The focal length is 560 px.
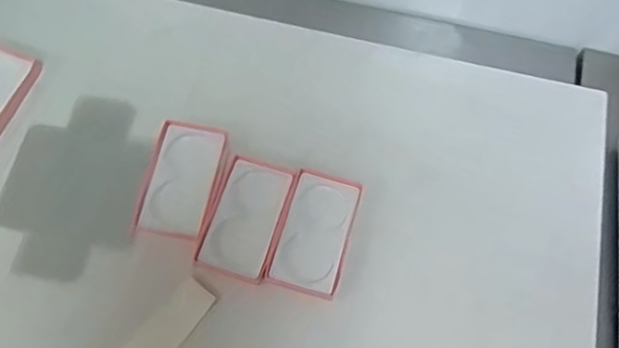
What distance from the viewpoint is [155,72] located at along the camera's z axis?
2.406ft

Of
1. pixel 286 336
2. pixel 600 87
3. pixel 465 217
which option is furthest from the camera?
pixel 600 87

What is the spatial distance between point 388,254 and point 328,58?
0.852ft

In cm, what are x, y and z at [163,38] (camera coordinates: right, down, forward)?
(-19.2, -17.9, 73.3)

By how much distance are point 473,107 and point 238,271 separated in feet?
1.18

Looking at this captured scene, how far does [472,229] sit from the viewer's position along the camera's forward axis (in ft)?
2.25

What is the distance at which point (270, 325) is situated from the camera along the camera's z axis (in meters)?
0.62

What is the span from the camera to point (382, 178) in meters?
0.69

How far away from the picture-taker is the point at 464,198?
2.269 ft

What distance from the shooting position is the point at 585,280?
2.158 ft

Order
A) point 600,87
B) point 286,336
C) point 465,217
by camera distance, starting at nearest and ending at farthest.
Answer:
1. point 286,336
2. point 465,217
3. point 600,87

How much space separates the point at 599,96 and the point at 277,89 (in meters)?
0.43

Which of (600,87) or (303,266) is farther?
(600,87)

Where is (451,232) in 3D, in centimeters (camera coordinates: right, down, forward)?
(17.5, 7.2, 68.3)

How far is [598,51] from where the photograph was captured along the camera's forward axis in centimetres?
79.8

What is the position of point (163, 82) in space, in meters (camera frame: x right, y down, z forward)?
(-0.192, -0.120, 0.733)

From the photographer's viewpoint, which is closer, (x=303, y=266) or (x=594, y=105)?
(x=303, y=266)

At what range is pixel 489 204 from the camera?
2.266 ft

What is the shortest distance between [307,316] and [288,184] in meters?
0.16

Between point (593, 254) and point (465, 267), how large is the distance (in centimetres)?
15.3

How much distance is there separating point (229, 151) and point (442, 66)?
0.30m

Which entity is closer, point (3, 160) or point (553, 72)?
point (3, 160)

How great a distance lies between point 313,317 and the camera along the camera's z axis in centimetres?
62.5
